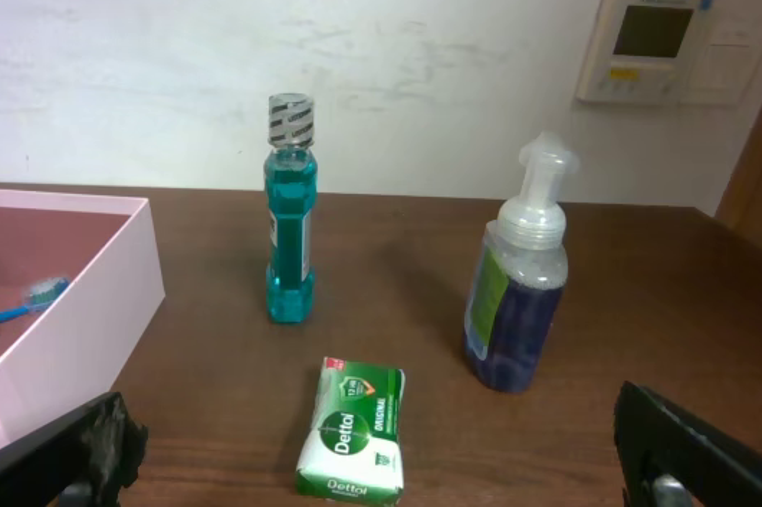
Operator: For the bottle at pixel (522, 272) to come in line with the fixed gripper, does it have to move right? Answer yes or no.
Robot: No
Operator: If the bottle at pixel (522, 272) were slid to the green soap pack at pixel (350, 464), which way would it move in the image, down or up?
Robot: Down
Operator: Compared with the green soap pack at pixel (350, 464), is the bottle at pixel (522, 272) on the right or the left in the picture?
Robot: Right
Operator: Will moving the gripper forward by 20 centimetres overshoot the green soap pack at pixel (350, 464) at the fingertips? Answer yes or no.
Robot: Yes
